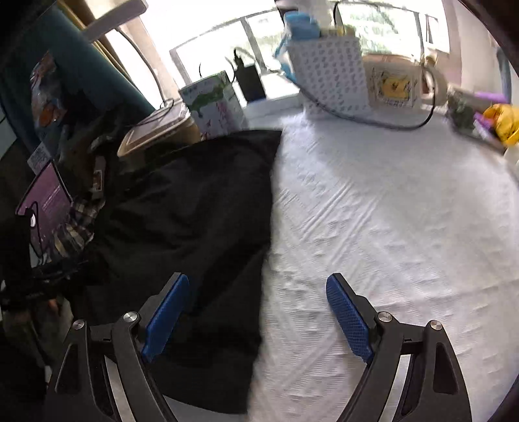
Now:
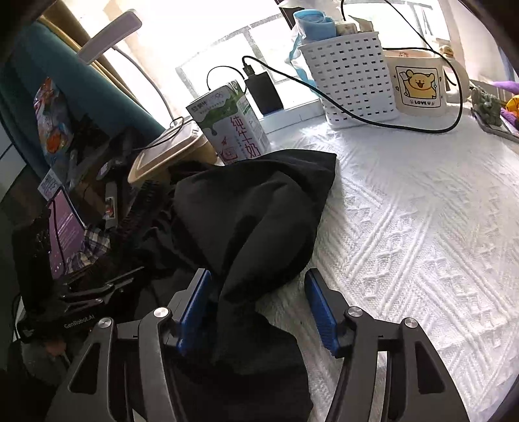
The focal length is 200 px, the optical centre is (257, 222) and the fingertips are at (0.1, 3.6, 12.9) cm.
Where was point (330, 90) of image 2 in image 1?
[307, 86]
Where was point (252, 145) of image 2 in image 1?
[233, 128]
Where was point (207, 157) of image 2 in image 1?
[192, 137]
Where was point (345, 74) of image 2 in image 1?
[324, 73]
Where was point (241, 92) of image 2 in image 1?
[228, 82]
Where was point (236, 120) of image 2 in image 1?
[221, 105]
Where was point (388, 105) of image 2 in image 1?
[361, 102]
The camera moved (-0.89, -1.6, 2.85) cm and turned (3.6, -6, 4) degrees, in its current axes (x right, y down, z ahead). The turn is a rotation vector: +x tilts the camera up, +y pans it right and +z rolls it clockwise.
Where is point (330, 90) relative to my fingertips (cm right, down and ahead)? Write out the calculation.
Same point in image 1: (307, 86)
Lens distortion: too large to triangulate
Depth by eye: about 18.1 cm
Right of the camera: about 8.3 cm
Down from the camera: about -15.1 cm
From the fingertips = (right, down, depth) - fingertips = (8.3, -15.1, 18.1) - (0.1, 3.6, 12.9) = (8.2, -18.7, 5.2) cm
Between the fingers? no
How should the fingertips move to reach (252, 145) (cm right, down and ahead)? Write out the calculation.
Same point in image 1: (233, 128)
Lens distortion: small
Corrected for the turn = (233, 128) rotated by (-3.6, 6, -4) degrees = (249, 145)
Shift in x = 249 - 252 = -3 px, too small to triangulate
Depth by eye: about 24.4 cm
Right of the camera: about -0.6 cm
Down from the camera: about -9.9 cm
From the fingertips = (right, down, depth) - fingertips = (-0.6, -9.9, 24.4) - (0.1, 3.6, 12.9) = (-0.7, -13.5, 11.5) cm
Between the fingers? no
